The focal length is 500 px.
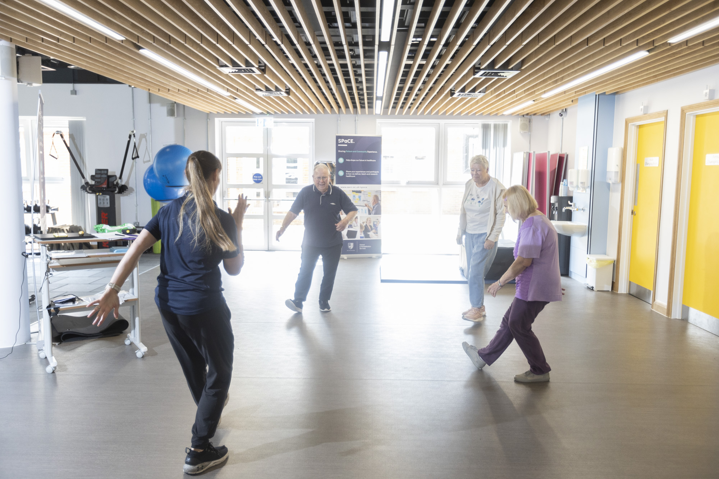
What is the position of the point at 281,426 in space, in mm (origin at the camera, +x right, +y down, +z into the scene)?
(-474, 1134, 3039)

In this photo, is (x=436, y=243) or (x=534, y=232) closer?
(x=534, y=232)

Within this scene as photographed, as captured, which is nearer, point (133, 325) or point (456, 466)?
point (456, 466)

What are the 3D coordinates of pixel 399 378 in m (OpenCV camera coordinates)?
(0.31, 1.06, 3.81)

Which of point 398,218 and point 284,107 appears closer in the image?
point 284,107

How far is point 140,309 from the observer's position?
201 inches

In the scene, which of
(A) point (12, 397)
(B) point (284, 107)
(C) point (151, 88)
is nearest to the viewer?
(A) point (12, 397)

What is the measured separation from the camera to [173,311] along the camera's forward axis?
2326 mm

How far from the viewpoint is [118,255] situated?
13.8ft

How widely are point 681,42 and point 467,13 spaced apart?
192cm

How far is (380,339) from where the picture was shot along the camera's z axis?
4.75 metres

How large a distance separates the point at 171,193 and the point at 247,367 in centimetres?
194

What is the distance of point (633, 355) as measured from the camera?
4.37m

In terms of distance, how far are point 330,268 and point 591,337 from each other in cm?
272

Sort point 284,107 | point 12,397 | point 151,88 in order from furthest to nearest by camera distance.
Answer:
point 284,107
point 151,88
point 12,397

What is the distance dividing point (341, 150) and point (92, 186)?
4951 mm

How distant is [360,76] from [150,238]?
6138 mm

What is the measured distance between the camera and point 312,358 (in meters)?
4.21

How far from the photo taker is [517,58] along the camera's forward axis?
210 inches

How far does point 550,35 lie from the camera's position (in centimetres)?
426

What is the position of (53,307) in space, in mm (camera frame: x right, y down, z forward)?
(-2386, 532, 3912)

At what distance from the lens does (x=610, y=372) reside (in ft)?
13.0

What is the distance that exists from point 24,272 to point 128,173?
6.14 metres
